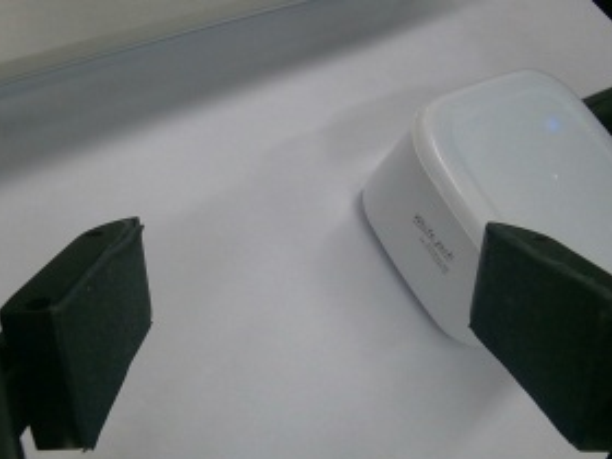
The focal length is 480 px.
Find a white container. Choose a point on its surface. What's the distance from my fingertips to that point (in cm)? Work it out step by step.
Where the fingertips would meet: pixel (300, 242), depth ≈ 10.8 cm
White container: pixel (505, 158), depth ≈ 20.5 cm
Ahead = object depth − fingertip depth = 20.5 − 10.8 = 9.7 cm
Right of the fingertips ≈ 9.3 cm
Down from the fingertips ≈ -4.1 cm
Total distance = √(ahead² + right² + down²) = √(9.7² + 9.3² + (-4.1)²) = 14.0 cm
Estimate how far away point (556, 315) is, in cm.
8.4
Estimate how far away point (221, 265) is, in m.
0.209
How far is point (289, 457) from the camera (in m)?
0.184
